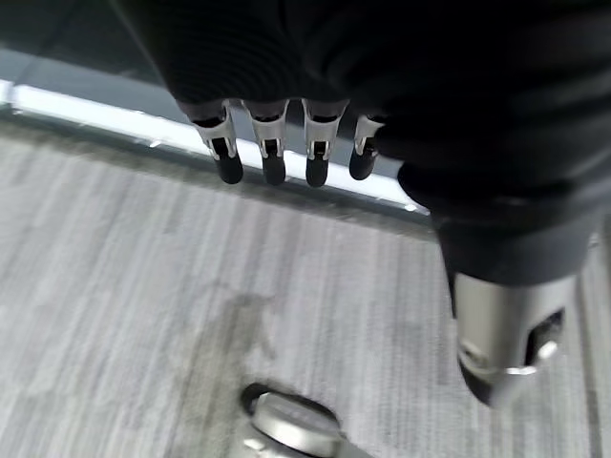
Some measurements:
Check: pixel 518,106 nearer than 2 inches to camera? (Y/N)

N

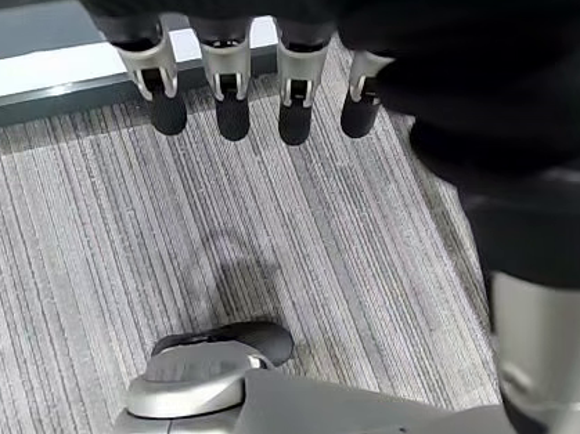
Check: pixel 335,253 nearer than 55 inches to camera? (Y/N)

Y

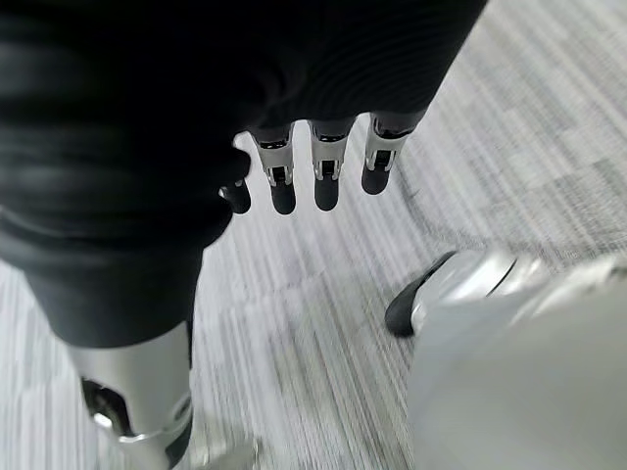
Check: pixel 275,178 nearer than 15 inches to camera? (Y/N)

Y

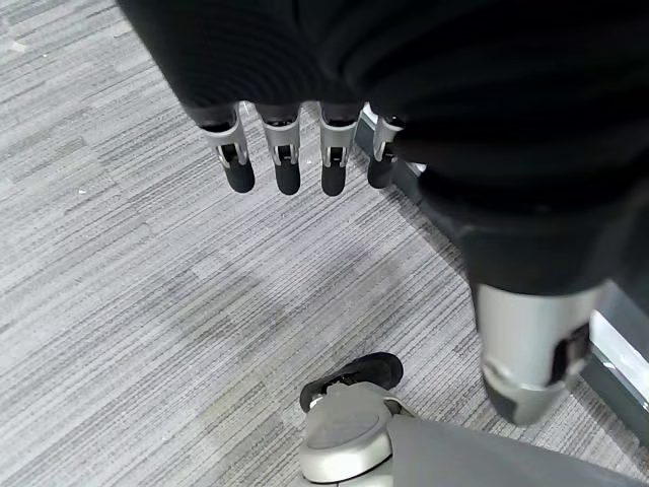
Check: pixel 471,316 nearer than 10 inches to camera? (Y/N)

N

